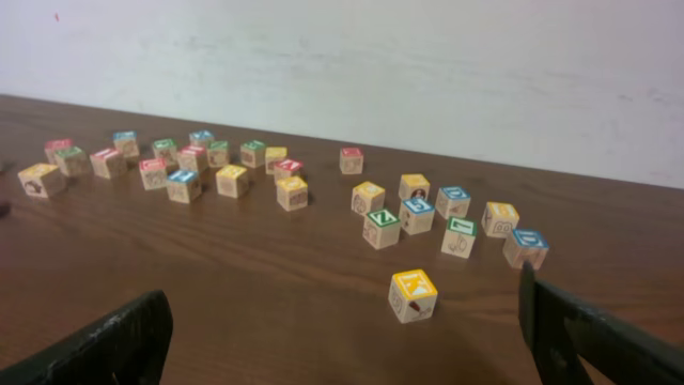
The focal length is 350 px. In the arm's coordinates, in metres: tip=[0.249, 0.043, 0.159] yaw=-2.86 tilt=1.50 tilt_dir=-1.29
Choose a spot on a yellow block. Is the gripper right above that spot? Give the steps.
Yellow block: at (414, 283)
Where the gripper would land: below the picture
Error right in the picture ≈ 0.071 m
Error up in the picture ≈ 0.162 m
Picture right, in the arm's axes = (cos(yaw), sin(yaw)) = (cos(-2.86), sin(-2.86)) = (-0.961, -0.278)
Picture up, in the arm's axes = (-sin(yaw), cos(yaw)) = (0.278, -0.961)
Move = error right × picture right + error up × picture up = 0.071 × (-0.961, -0.278) + 0.162 × (0.278, -0.961) = (-0.023, -0.175) m
Goal = tip + move = (0.249, 0.043) + (-0.023, -0.175) = (0.226, -0.132) m
Length of the move = √((-0.023)² + (-0.175)²) = 0.177 m
Lined up (within 0.02 m)? 0.177 ≥ 0.02, so no
